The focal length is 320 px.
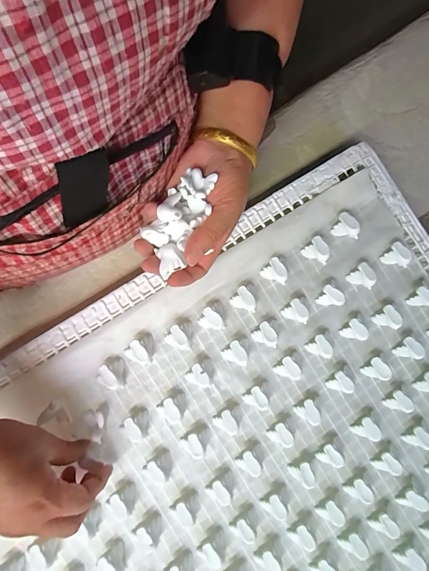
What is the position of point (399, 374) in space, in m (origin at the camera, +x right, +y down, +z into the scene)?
(0.206, 0.100, 0.362)

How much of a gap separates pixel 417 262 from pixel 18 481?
1.403 feet

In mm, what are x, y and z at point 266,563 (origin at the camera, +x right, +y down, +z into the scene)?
(51, 277, 322)

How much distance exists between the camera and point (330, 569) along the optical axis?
0.325 meters

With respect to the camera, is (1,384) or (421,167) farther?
(421,167)

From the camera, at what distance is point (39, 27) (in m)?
0.121

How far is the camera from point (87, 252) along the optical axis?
0.312m

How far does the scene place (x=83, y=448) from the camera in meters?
0.309

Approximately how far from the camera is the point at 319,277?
360 mm

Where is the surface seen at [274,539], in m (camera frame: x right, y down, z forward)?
(0.064, 0.268, 0.342)

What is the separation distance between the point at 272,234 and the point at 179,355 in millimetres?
165

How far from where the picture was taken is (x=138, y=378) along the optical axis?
13.34 inches

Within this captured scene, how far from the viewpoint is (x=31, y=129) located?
0.149 metres

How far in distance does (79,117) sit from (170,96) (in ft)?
0.349

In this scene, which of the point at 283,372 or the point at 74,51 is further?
the point at 283,372

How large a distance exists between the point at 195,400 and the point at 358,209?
27.8cm

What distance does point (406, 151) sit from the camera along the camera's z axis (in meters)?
0.438

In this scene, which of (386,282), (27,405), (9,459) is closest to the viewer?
(9,459)

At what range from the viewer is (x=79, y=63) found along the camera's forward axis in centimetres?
14.1

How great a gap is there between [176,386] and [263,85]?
301 mm

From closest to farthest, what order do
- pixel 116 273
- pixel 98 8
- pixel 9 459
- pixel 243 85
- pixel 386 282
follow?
pixel 98 8, pixel 9 459, pixel 243 85, pixel 386 282, pixel 116 273

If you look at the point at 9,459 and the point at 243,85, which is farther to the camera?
the point at 243,85

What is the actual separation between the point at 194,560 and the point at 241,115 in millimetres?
442
